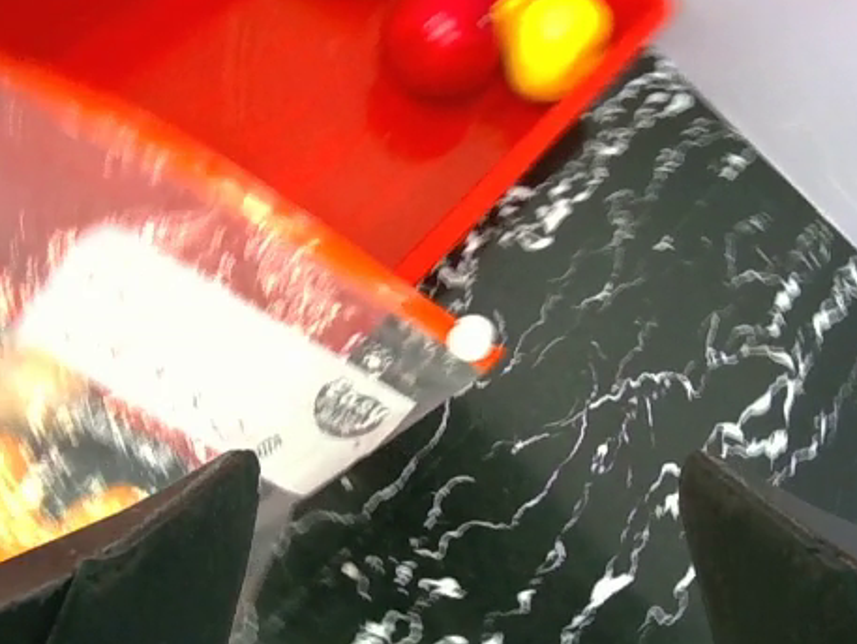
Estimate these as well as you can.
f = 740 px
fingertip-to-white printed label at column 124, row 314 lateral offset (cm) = left 13
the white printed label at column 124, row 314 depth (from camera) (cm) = 27
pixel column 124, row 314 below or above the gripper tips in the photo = above
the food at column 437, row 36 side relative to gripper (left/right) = left
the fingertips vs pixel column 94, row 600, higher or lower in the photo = higher
